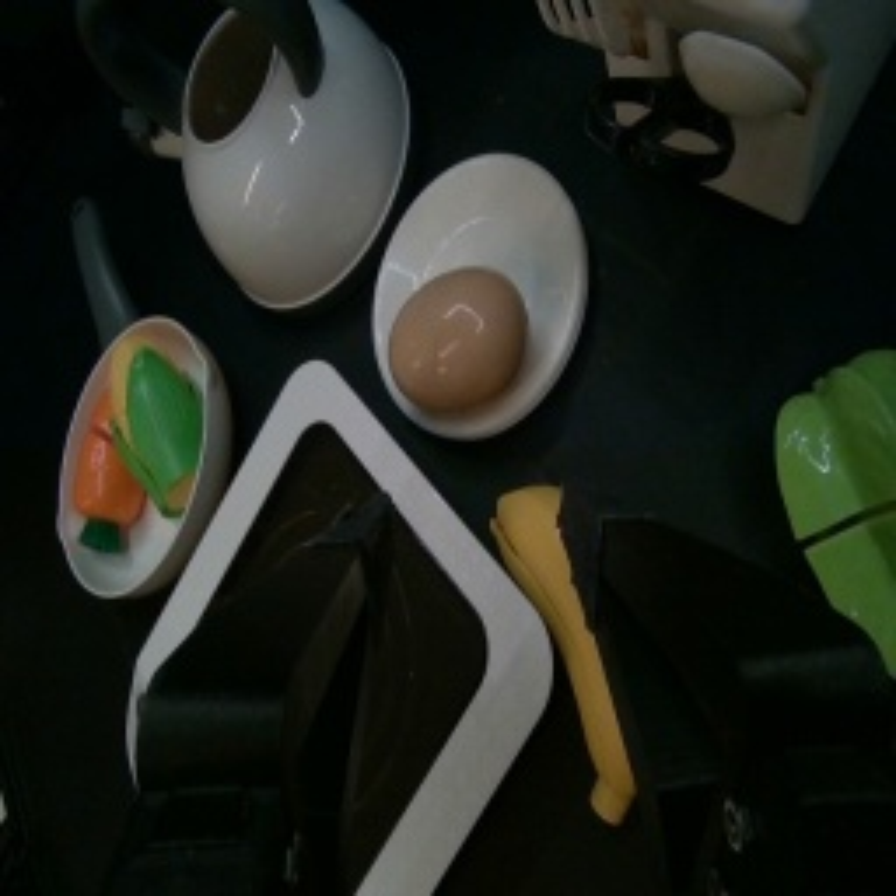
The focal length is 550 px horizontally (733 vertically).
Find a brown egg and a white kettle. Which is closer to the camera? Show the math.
Brown egg: pixel (460, 341), depth ≈ 20.9 cm
White kettle: pixel (292, 117), depth ≈ 23.7 cm
Comparison: 20.9 < 23.7
Answer: brown egg
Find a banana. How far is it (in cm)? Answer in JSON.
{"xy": [523, 526], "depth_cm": 19.9}
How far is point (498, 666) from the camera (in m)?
0.187
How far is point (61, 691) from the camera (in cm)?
33.2
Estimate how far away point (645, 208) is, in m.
0.219
